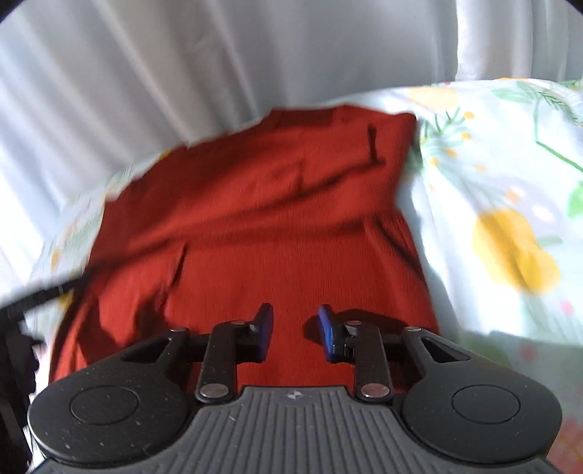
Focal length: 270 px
> What's the depth to the red garment located at (254, 218)?
A: 0.70 m B: 0.25 m C: 0.42 m
B
> What's the camera depth reading for pixel (226, 161)?
A: 0.45 m B: 0.32 m
B
> Work out how far pixel (454, 201) is from pixel (173, 233).
A: 0.27 m B: 0.56 m
A
> Is the distance from the camera to pixel (147, 276) smaller than the distance from the camera to pixel (454, 201)?
A: Yes B: No
B
> the depth at pixel (173, 233)?
A: 0.28 m B: 0.14 m C: 0.07 m D: 0.03 m
A
